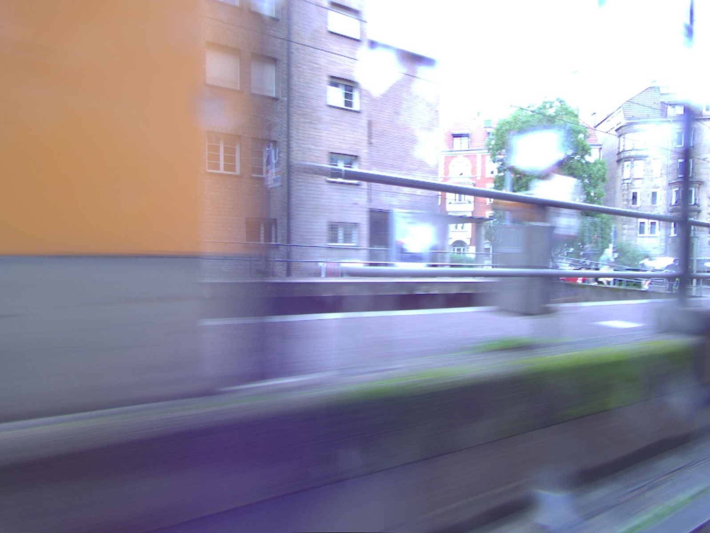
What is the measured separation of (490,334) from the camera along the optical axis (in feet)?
10.7

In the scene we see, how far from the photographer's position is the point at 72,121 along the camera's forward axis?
1198 millimetres

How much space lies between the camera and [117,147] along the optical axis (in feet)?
4.19

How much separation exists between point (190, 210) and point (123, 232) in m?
0.20

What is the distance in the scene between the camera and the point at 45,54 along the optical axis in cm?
114

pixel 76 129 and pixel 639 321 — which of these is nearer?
pixel 76 129

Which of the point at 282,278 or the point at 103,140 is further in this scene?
the point at 282,278

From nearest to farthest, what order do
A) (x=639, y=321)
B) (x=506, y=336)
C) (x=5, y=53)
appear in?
1. (x=5, y=53)
2. (x=506, y=336)
3. (x=639, y=321)

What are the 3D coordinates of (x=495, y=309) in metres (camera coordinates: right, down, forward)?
(0.91, 0.27, 2.86)

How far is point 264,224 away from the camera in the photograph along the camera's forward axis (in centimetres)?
168

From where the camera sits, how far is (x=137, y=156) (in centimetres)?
129

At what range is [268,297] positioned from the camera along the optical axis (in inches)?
67.0

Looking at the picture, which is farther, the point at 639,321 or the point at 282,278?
the point at 639,321

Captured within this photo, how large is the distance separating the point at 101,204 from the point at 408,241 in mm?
13630

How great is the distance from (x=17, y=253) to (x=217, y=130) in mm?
741

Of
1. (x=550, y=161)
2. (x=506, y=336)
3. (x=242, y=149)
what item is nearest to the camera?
(x=242, y=149)

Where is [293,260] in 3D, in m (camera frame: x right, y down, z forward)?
(-0.26, -0.02, 1.82)

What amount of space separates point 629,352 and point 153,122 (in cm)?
301

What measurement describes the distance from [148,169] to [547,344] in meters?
2.66

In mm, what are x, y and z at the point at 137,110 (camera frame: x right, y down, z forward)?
(-645, -444, 1282)

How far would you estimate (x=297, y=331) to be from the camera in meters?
3.28

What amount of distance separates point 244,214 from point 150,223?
1.36 ft

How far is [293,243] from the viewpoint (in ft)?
5.72
